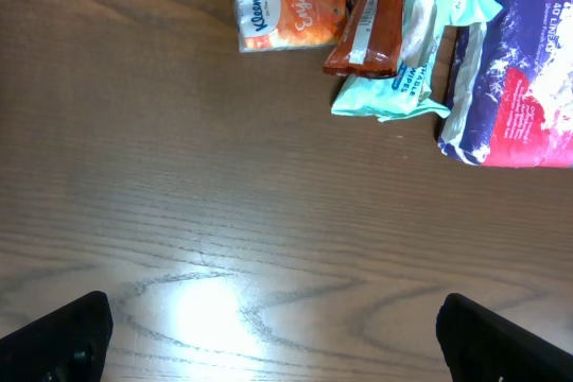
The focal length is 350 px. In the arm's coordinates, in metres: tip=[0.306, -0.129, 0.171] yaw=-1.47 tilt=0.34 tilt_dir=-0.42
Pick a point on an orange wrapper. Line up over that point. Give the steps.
Orange wrapper: at (282, 24)
Where the gripper would land: (231, 196)
Offset right in the picture ≈ 0.032 m
Offset up in the picture ≈ 0.118 m
Picture right, in the arm's axes = (cos(yaw), sin(yaw)) = (cos(-1.47), sin(-1.47)) = (0.101, -0.995)
Picture up, in the arm's axes = (-sin(yaw), cos(yaw)) = (0.995, 0.101)
Move = offset right × picture right + offset up × picture up = 0.032 × (0.101, -0.995) + 0.118 × (0.995, 0.101) = (0.121, -0.020) m
Goal = tip + move = (0.306, -0.129) + (0.121, -0.020) = (0.427, -0.149) m
Distance to move = √(0.121² + (-0.020)²) = 0.123 m
Already lined up (within 0.02 m)? 0.123 ≥ 0.02, so no
